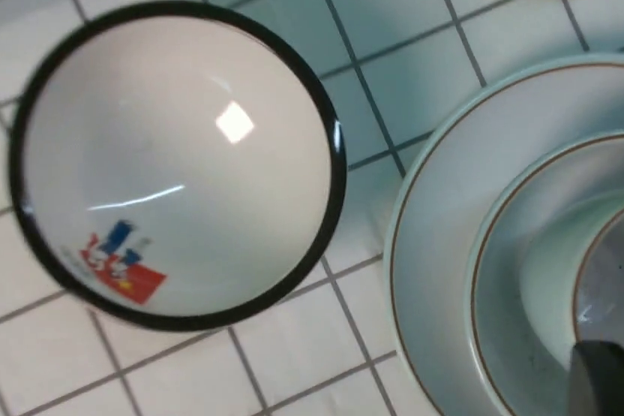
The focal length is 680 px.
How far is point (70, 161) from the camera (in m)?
0.24
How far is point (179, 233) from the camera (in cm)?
26.3
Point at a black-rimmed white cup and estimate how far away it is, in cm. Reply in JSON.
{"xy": [178, 166], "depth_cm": 26.1}
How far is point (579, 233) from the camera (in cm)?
20.6
